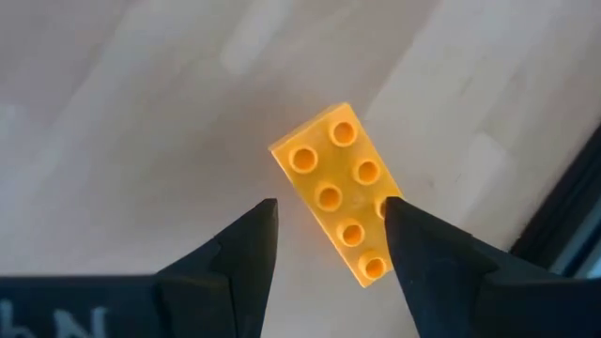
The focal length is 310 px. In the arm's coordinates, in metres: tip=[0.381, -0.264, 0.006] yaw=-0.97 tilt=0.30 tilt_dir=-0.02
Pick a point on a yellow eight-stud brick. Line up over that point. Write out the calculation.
Yellow eight-stud brick: at (342, 191)
Spot straight below the gripper: (329, 219)
Error right in the picture ≈ 0.004 m
Error up in the picture ≈ 0.011 m
Picture right, in the arm's axes = (cos(yaw), sin(yaw)) = (cos(-0.97), sin(-0.97)) = (0.565, -0.825)
Picture up, in the arm's axes = (-sin(yaw), cos(yaw)) = (0.825, 0.565)
Move = error right × picture right + error up × picture up = 0.004 × (0.565, -0.825) + 0.011 × (0.825, 0.565) = (0.011, 0.003) m
Target = tip + move = (0.381, -0.264) + (0.011, 0.003) = (0.392, -0.261) m
Length of the move = √(0.011² + 0.003²) = 0.011 m
Lined up before the move (within 0.02 m)? 0.011 < 0.02, so yes
